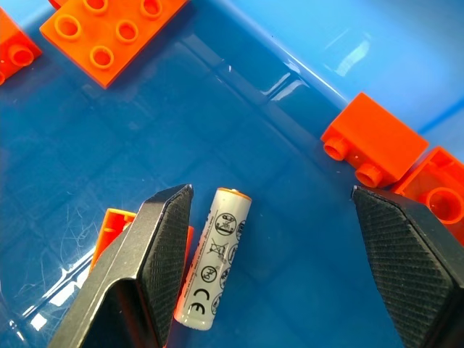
Depth of the battery at x=214, y=256 from the viewer? Report lengths in centimetres. No need to be exact. Format: JSON Answer: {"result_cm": 10}
What is the longest dimension of the battery at x=214, y=256? Report lengths in centimetres. No need to be exact. Format: JSON Answer: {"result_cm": 5}
